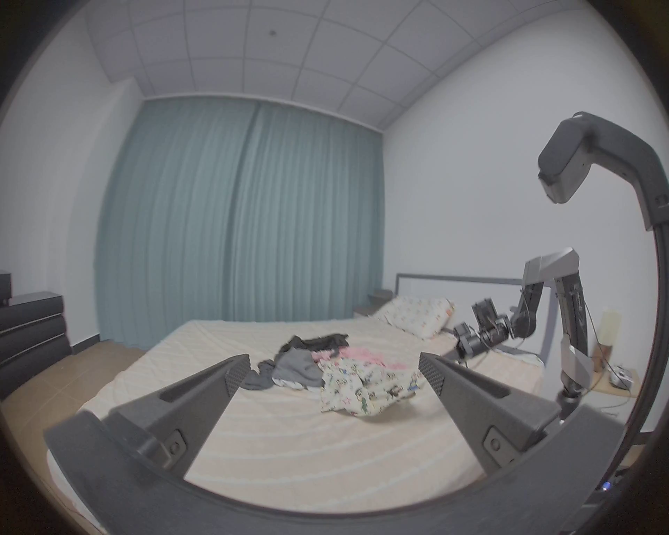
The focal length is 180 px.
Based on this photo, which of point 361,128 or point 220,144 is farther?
point 361,128

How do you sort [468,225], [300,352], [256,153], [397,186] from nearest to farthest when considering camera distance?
[300,352], [468,225], [256,153], [397,186]

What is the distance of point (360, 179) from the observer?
2.100 m

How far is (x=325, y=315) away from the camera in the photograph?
75.74 inches

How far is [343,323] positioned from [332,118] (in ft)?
8.185

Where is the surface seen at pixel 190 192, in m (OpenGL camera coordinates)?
(-1.393, 0.731, -1.404)

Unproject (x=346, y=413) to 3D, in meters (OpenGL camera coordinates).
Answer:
(0.041, -0.474, -0.486)

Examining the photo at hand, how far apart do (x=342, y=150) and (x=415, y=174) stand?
3.133 feet

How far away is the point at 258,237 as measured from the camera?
65.80 inches

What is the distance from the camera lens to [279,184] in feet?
5.696

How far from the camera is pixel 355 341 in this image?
43.98 inches

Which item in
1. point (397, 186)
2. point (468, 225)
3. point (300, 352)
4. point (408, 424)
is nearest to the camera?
point (408, 424)

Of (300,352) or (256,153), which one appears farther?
(256,153)

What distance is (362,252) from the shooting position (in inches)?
83.10

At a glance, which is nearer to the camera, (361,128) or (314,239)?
(314,239)

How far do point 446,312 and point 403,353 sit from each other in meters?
0.548

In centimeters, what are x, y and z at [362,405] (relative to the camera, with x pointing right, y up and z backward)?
(8.7, -40.9, -45.1)

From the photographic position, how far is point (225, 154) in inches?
59.55

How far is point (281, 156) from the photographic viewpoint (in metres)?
1.741

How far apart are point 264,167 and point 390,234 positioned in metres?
1.608

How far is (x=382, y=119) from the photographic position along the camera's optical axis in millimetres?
1981

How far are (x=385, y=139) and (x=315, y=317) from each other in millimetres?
2511

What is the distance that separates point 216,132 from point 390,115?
211.9 centimetres
